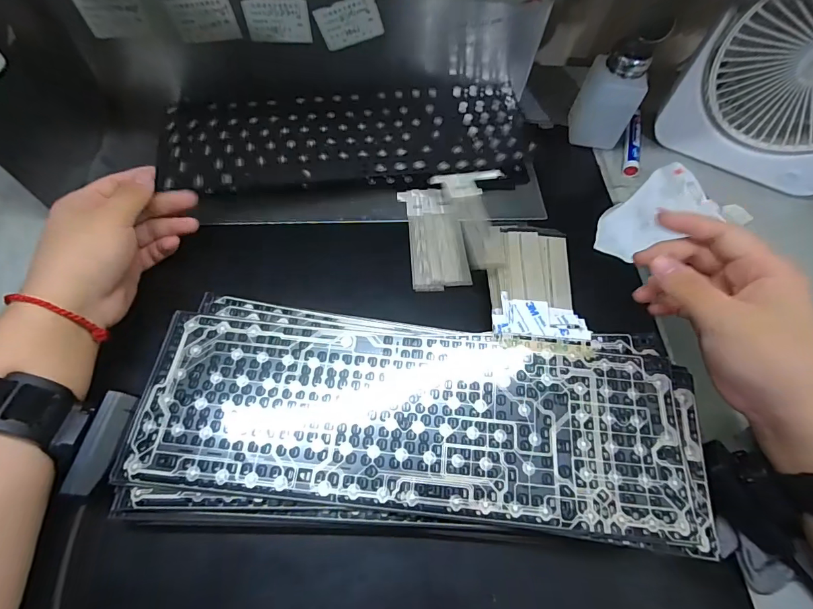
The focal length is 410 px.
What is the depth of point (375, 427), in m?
0.276
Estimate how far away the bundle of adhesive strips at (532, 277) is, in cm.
34.1
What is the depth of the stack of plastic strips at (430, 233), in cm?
39.4
